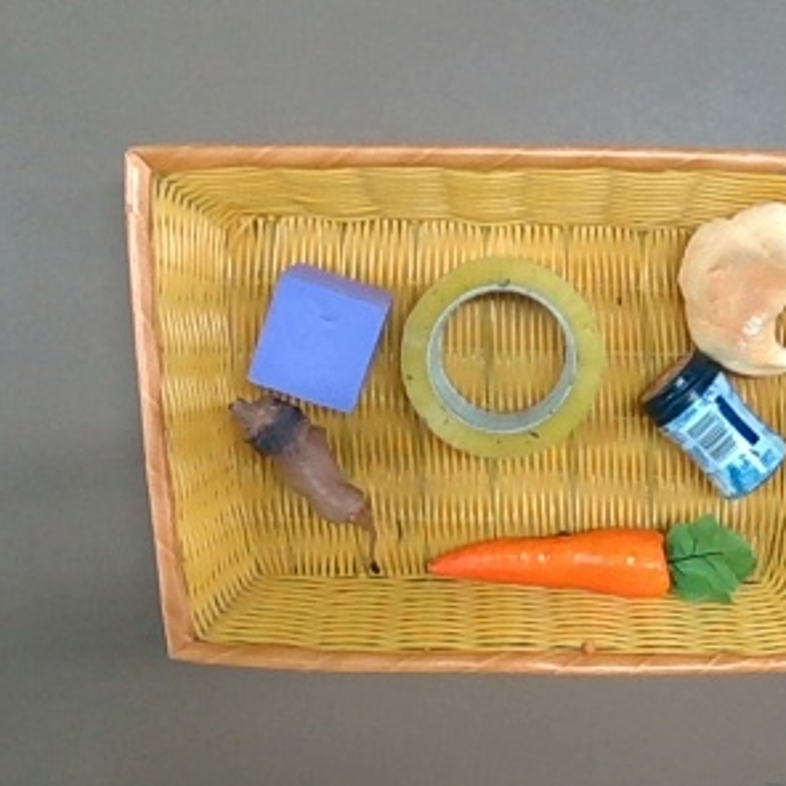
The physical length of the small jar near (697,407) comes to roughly 83 mm.
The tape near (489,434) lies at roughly 582 mm from the camera.
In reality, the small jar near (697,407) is 45 mm wide.
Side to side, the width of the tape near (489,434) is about 110 mm.
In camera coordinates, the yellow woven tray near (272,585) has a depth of 621 mm.
